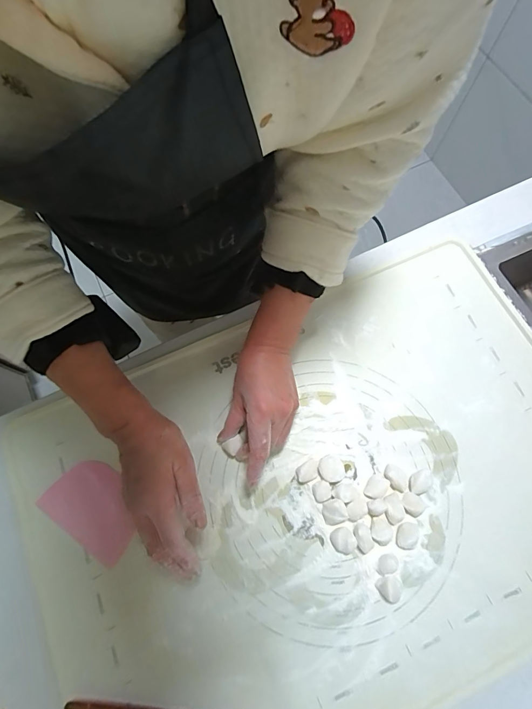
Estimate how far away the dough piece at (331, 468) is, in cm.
40.5
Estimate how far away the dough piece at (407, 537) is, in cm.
38.6
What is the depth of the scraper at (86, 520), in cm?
40.2
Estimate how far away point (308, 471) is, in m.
0.401
